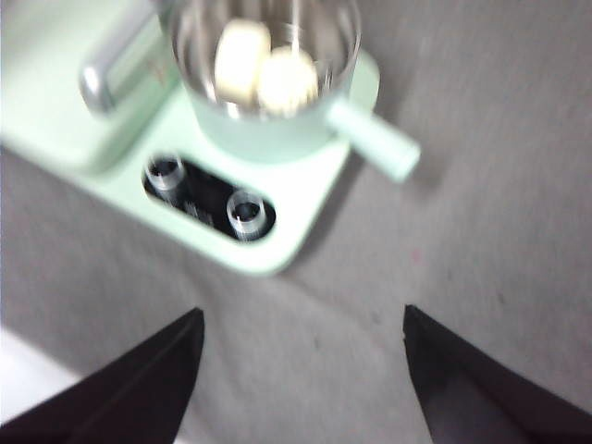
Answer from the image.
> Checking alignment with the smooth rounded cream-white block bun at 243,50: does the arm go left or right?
left
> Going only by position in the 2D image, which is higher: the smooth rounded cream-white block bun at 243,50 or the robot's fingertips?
the smooth rounded cream-white block bun at 243,50
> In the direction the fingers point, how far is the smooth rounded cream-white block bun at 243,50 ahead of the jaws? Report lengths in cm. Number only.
28.4
